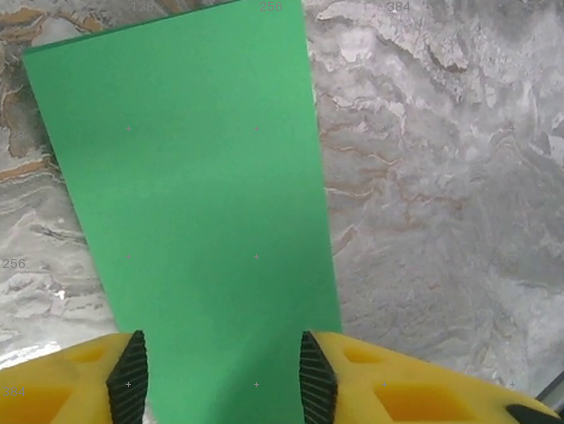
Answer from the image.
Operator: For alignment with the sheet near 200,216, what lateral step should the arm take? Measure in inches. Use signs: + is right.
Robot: -0.3
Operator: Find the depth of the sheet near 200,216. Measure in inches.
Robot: 6.4
